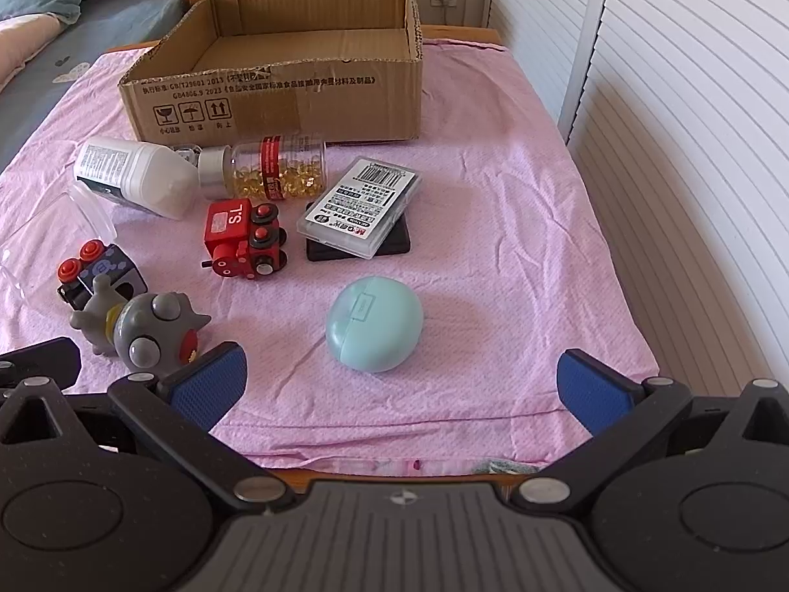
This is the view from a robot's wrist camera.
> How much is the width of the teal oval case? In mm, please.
53
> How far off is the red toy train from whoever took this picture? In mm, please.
290
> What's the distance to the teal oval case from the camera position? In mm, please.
254
